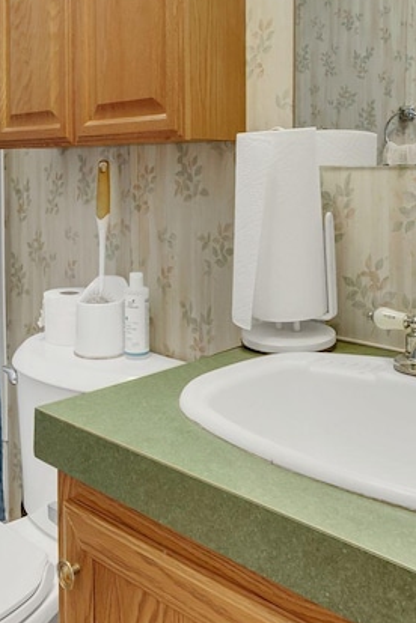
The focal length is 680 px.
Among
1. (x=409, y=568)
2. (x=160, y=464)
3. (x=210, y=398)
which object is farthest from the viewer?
(x=210, y=398)

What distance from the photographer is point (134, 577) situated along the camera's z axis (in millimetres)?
779

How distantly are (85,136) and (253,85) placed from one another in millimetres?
359

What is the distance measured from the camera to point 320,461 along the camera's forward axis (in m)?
0.70

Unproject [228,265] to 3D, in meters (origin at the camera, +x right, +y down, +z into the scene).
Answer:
(0.04, -0.10, 1.39)

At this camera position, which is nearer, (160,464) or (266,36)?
(160,464)

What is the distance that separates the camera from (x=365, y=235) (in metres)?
1.16

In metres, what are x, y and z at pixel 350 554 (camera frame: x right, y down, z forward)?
(0.11, 0.19, 0.58)

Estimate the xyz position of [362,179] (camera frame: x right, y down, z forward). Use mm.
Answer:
(259, -227, 1147)

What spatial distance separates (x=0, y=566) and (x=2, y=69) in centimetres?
107

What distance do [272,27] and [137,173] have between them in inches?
18.5

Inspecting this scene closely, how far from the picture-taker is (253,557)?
648 millimetres

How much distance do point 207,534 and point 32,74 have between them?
1148 millimetres

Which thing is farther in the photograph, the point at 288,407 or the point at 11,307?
the point at 11,307

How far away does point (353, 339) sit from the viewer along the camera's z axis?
120 centimetres

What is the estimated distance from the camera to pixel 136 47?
4.02 ft

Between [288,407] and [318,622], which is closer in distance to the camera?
[318,622]

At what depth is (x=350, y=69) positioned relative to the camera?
114cm

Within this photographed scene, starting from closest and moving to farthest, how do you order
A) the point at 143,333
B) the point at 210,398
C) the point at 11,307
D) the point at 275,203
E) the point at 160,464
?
1. the point at 160,464
2. the point at 210,398
3. the point at 275,203
4. the point at 143,333
5. the point at 11,307

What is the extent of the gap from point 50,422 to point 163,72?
2.23 feet

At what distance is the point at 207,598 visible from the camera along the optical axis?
71cm

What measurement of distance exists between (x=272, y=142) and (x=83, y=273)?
30.9 inches

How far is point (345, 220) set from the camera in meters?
1.17
